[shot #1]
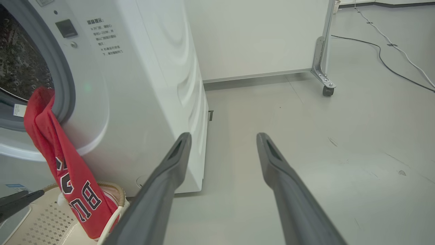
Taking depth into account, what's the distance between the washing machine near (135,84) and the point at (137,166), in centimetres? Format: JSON {"result_cm": 21.5}
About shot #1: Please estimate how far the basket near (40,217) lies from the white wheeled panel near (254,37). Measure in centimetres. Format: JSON {"result_cm": 97.9}
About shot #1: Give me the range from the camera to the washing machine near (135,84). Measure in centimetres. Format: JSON {"result_cm": 26.4}
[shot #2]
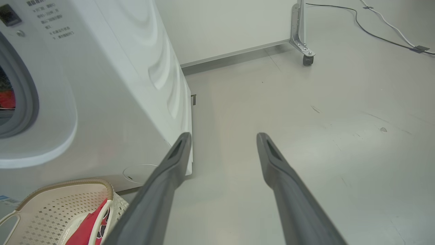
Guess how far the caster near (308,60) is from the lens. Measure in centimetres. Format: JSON {"result_cm": 76.3}
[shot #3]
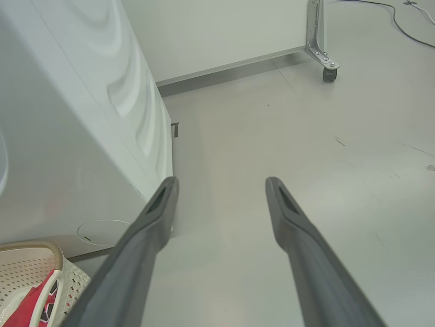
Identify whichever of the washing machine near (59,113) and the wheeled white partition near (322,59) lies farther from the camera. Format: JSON {"result": "wheeled white partition"}
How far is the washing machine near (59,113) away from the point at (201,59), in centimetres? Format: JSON {"result_cm": 67.4}
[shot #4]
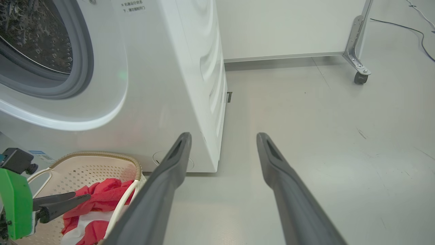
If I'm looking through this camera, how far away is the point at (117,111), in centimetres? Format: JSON {"result_cm": 33.2}
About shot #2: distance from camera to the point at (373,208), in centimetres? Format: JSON {"result_cm": 36.0}
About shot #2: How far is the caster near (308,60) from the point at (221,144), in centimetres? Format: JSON {"result_cm": 58.5}
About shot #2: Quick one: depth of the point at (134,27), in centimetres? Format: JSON {"result_cm": 34.8}
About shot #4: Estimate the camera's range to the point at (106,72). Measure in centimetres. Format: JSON {"result_cm": 29.2}
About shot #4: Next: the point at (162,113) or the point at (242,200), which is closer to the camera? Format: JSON {"result": "point at (162,113)"}
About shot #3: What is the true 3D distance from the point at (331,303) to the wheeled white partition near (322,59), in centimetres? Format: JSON {"result_cm": 92.7}
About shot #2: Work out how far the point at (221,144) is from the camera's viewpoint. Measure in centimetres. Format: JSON {"result_cm": 57.9}
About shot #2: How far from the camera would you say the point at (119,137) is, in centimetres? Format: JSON {"result_cm": 34.0}
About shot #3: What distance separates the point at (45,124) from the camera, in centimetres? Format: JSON {"result_cm": 25.4}
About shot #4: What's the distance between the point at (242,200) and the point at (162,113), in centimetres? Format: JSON {"result_cm": 30.0}
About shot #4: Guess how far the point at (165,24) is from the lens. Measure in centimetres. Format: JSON {"result_cm": 21.7}
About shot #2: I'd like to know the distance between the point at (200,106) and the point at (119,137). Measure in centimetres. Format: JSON {"result_cm": 43.5}
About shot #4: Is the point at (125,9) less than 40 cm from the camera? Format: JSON {"result": true}
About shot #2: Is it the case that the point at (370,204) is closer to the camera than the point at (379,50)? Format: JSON {"result": true}
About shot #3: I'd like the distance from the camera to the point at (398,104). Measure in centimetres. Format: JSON {"result_cm": 66.7}
